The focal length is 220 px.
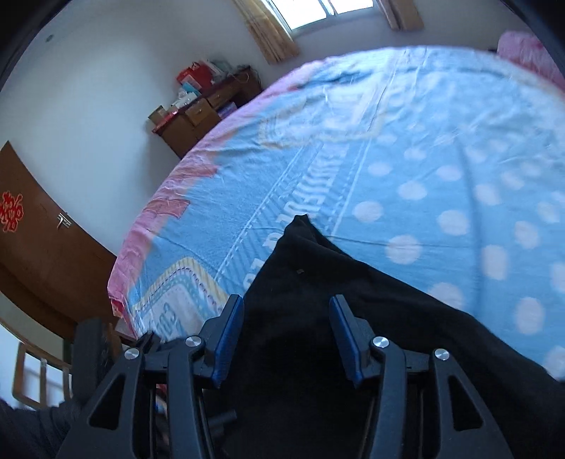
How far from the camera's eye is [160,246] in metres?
0.388

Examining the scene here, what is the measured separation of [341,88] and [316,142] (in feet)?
0.965

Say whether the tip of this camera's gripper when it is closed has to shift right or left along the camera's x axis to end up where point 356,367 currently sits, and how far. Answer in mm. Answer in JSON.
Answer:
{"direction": "right", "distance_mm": 24}

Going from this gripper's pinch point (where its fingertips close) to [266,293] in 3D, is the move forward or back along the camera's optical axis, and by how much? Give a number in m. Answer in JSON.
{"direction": "forward", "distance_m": 0.051}

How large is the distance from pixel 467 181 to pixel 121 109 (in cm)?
249.1

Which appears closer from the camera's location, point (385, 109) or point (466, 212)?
point (466, 212)

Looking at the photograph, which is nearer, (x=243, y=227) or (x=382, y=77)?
(x=243, y=227)

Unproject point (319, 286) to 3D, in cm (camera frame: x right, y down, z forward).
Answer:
(2.6, 3.3, 16.3)

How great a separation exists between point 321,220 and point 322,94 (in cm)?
45.6

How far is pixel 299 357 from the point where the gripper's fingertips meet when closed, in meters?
0.045

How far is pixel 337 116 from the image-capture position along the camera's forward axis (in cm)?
36.8

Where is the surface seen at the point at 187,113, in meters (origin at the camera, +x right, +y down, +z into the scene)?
(-0.814, -1.088, 1.459)

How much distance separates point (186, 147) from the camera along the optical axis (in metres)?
1.805

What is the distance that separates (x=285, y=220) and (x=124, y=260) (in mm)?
483

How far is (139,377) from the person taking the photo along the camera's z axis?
5.2 centimetres

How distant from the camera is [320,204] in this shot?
24.6cm

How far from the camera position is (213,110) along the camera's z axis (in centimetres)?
164.1

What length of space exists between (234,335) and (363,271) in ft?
0.336

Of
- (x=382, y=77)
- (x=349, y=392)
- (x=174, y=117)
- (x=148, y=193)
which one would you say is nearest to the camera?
(x=349, y=392)

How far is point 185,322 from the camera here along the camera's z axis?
25.1 cm

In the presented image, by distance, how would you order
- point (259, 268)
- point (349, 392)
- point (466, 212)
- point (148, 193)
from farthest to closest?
point (148, 193), point (259, 268), point (466, 212), point (349, 392)

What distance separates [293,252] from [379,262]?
2.94 inches

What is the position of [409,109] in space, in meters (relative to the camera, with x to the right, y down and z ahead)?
(0.220, -0.235, 0.282)

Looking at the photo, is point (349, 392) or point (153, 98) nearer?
point (349, 392)

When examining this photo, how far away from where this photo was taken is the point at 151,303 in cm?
32.1

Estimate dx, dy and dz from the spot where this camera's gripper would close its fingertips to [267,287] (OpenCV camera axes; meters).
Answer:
(-0.016, 0.002, 0.054)

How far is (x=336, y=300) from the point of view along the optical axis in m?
0.108
